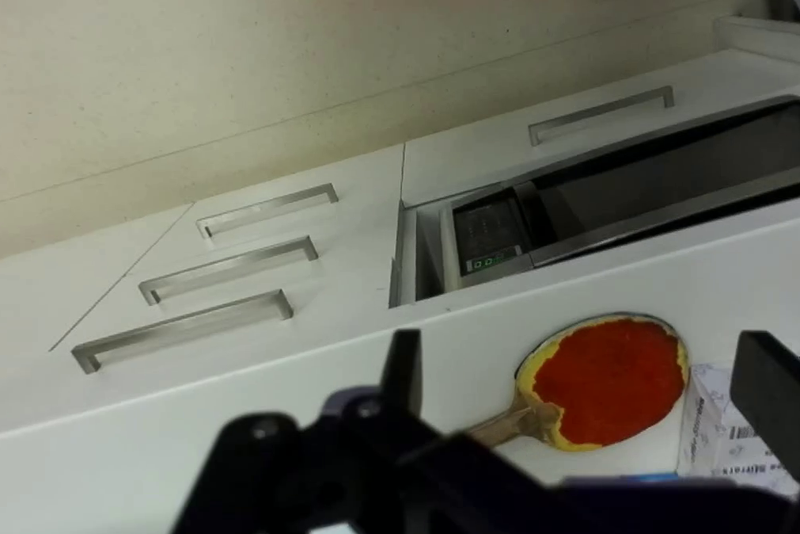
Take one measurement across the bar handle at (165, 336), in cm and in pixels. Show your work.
Real size: about 23.8 cm
Opposite edges: (77, 361), (288, 302)
Apparent size = sqrt((288 - 77)^2 + (361 - 302)^2) = 219 px
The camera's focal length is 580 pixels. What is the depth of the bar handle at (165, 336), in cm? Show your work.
Depth = focal length * real size / apparent size = 580 * 23.8 / 219 = 63.0 cm
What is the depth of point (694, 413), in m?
0.552
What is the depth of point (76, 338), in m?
0.735
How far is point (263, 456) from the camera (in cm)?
10.0
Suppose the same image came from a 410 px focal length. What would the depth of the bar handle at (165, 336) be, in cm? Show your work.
Depth = focal length * real size / apparent size = 410 * 23.8 / 219 = 44.6 cm
